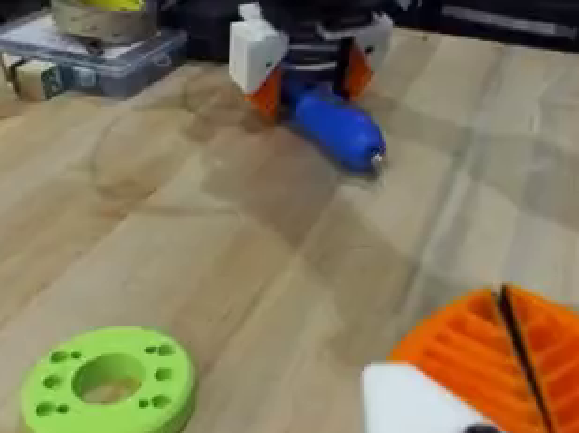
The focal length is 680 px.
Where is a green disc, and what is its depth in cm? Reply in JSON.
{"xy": [109, 385], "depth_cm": 38.3}
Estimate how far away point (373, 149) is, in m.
0.566
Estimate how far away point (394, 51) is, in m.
0.844
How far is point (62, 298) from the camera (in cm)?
44.5
